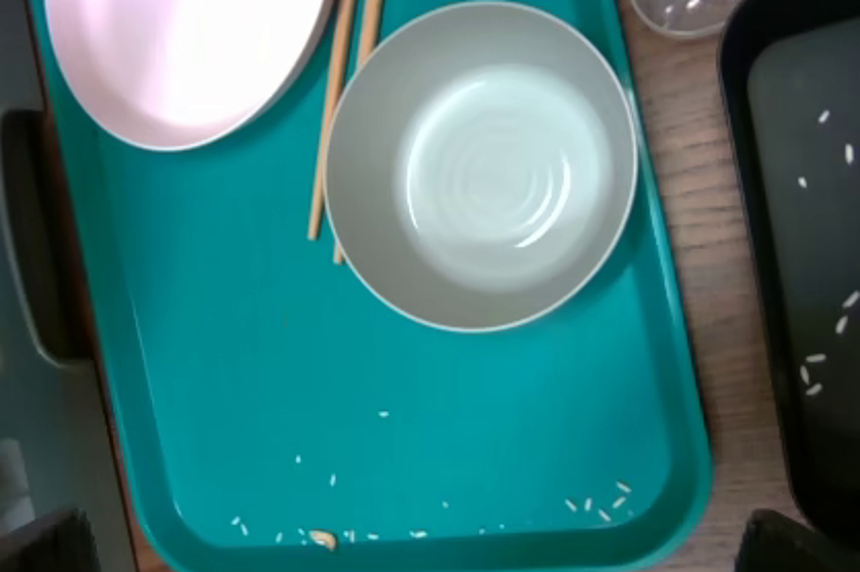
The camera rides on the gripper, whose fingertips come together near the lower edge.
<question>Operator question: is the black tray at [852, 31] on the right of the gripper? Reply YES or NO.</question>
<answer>YES</answer>
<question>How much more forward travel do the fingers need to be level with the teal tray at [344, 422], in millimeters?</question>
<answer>approximately 200 millimeters</answer>
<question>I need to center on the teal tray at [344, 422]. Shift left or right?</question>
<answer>left</answer>
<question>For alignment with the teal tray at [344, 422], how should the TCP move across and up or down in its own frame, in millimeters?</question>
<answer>left: 35 millimeters, then down: 119 millimeters</answer>
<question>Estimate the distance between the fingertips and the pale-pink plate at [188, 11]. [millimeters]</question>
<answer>approximately 335 millimeters</answer>
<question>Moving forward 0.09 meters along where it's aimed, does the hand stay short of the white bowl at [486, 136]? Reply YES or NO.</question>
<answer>YES</answer>
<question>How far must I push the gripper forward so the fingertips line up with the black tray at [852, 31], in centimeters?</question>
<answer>approximately 17.8 centimeters</answer>
